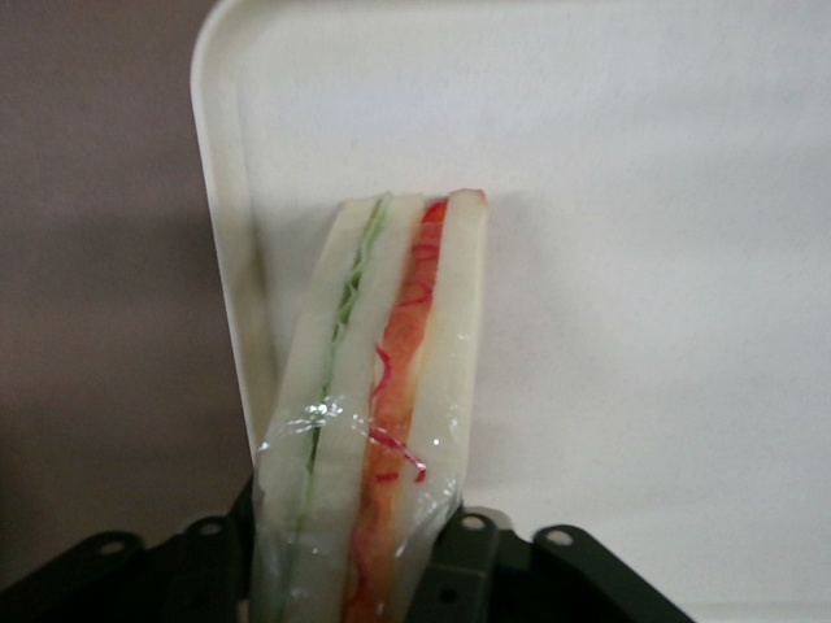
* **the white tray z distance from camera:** 192 millimetres.
